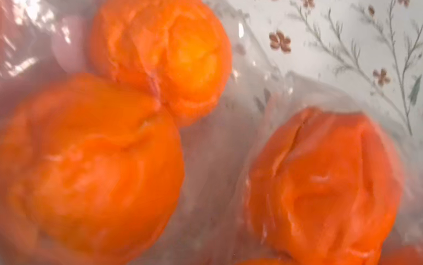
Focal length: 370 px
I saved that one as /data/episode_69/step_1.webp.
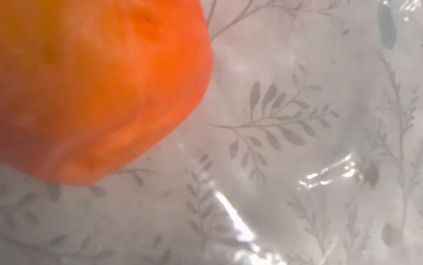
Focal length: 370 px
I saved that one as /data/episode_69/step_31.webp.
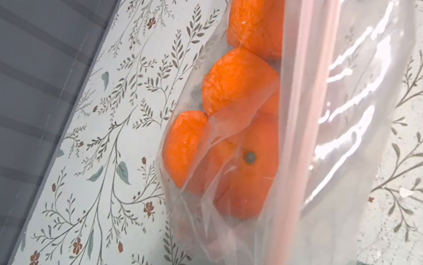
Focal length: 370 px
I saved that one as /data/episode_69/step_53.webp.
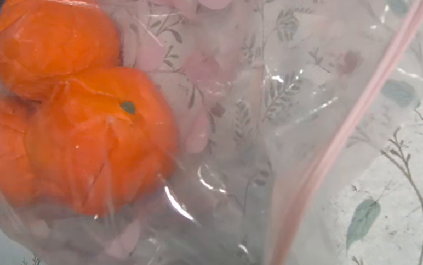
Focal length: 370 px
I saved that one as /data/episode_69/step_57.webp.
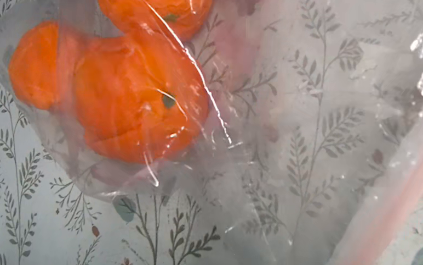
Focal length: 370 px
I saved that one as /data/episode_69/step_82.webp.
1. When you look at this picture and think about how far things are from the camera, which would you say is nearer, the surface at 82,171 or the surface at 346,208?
the surface at 346,208
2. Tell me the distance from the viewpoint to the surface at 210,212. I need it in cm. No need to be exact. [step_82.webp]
23 centimetres
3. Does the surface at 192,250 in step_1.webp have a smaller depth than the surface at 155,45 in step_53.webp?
yep
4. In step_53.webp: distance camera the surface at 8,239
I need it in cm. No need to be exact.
53 centimetres
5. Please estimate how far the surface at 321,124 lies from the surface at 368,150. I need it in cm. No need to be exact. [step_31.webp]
2 centimetres
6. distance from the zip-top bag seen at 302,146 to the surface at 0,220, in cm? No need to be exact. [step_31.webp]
11 centimetres
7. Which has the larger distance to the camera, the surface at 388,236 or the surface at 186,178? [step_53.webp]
the surface at 186,178
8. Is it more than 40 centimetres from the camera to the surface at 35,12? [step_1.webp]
nope
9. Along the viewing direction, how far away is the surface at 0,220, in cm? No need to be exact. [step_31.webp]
14 centimetres
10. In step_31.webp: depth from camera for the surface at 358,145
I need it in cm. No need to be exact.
15 centimetres
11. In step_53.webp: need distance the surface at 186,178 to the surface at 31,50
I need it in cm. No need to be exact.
33 centimetres
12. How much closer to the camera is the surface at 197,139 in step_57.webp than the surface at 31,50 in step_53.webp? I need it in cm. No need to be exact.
29 centimetres
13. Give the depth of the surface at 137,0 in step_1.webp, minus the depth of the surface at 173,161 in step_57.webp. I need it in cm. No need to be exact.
-5 centimetres
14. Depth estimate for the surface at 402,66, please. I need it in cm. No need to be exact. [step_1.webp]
26 centimetres
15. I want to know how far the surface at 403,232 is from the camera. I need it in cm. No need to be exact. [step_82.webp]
17 centimetres
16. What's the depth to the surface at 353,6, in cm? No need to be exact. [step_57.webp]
18 centimetres
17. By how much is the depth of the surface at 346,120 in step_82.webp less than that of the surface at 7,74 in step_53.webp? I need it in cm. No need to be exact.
31 centimetres
